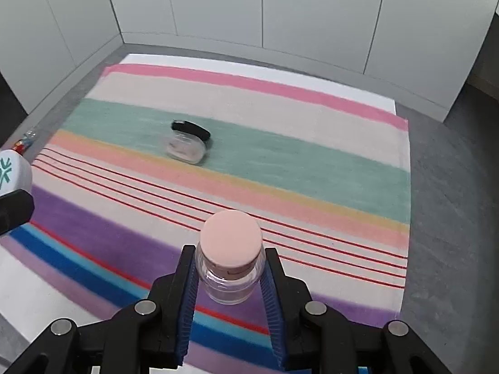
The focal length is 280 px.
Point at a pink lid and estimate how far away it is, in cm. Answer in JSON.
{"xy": [230, 238], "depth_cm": 8.4}
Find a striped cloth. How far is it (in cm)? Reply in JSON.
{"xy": [318, 166], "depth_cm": 34.1}
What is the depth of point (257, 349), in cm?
23.2
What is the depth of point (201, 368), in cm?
22.5
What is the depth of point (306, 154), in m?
0.353
